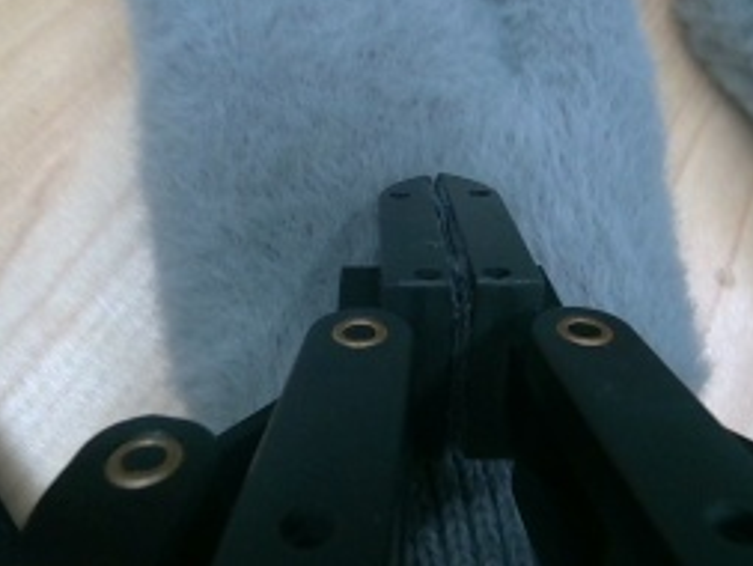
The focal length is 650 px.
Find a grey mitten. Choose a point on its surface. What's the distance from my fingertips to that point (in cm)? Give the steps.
Where the fingertips would meet: at (447, 256), depth ≈ 11.2 cm
Grey mitten: at (388, 34), depth ≈ 13.3 cm
Forward = object depth - fingertip depth = 13.3 - 11.2 = 2.1 cm
Right of the fingertips ≈ -1.0 cm
Down from the fingertips ≈ -4.5 cm
Straight-line distance = sqrt(forward^2 + right^2 + down^2) = sqrt(2.1^2 + (-1.0)^2 + (-4.5)^2) = 5.1 cm
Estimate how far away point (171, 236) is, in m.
0.117
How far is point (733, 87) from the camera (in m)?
0.143
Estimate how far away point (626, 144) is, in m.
0.127
